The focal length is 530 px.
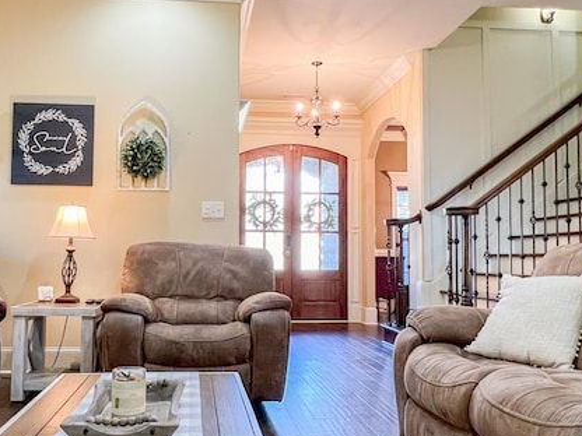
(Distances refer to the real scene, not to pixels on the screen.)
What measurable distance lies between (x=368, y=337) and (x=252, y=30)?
11.3 ft

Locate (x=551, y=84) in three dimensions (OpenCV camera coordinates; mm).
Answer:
(2544, -1311, 5491)

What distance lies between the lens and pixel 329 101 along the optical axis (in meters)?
7.28

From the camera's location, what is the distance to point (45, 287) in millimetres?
3520

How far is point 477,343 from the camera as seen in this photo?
7.34 ft

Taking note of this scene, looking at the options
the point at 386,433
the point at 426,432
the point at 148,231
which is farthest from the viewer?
the point at 148,231

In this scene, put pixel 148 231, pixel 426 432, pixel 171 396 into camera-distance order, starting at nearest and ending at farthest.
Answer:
pixel 171 396 → pixel 426 432 → pixel 148 231

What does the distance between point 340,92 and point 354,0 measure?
265 centimetres

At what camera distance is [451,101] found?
5347 millimetres

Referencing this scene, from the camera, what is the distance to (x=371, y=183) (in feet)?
24.3

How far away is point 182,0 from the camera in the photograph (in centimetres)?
407

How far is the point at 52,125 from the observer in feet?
12.7

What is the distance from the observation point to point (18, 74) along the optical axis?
12.7 ft

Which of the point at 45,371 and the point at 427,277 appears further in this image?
the point at 427,277

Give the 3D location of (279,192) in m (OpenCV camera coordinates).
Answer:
(-0.18, -0.36, 7.41)

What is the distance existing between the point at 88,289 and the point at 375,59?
3.73 meters

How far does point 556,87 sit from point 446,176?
55.9 inches

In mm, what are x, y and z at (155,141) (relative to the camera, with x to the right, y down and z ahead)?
(-1034, -582, 3988)

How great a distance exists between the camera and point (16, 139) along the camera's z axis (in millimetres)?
3825

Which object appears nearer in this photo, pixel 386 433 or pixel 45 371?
pixel 386 433

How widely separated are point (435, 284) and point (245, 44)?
2.98 metres

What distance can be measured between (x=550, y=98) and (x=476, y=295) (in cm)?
230

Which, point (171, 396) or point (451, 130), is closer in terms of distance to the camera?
point (171, 396)
